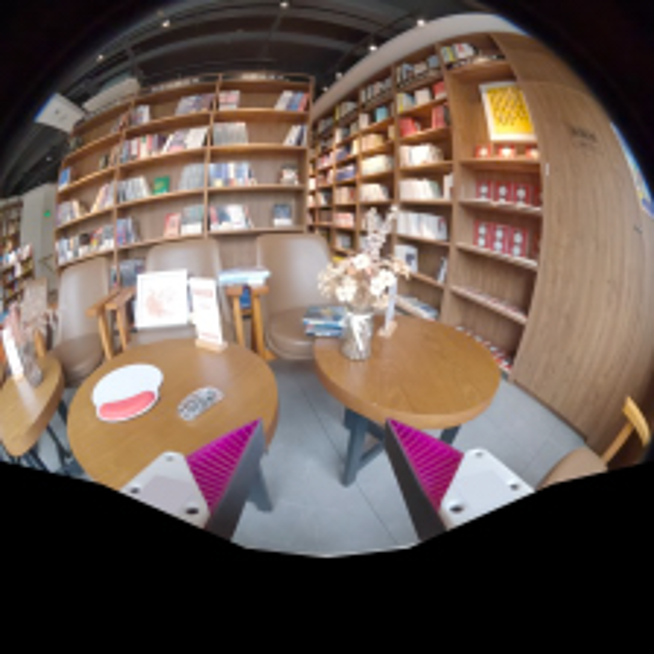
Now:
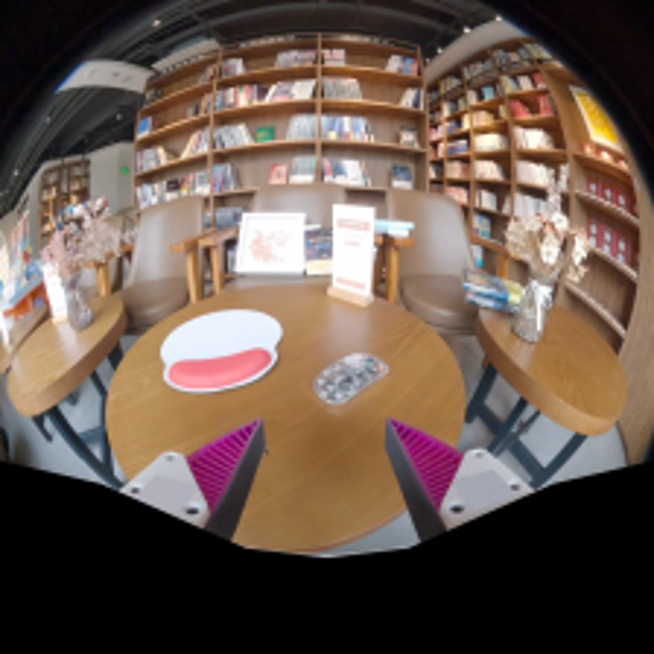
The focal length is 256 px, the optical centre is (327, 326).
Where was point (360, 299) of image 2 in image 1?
[216, 346]
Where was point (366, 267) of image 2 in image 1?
[216, 323]
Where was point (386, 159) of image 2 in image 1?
[269, 198]
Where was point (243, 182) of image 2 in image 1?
[143, 234]
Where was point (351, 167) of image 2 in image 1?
[235, 212]
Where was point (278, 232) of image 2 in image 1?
[166, 288]
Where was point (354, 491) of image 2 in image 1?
hidden
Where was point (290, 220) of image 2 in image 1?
[175, 277]
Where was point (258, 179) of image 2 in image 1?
[155, 230]
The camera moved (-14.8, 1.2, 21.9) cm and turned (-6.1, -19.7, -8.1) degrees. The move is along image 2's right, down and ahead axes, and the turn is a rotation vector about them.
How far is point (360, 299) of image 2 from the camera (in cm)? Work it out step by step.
Same point in image 1: (216, 346)
Lens distortion: too large to triangulate
Estimated depth ≈ 57.7 cm
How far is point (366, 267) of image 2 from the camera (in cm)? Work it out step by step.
Same point in image 1: (216, 323)
Lens distortion: too large to triangulate
Estimated depth ≈ 54.4 cm
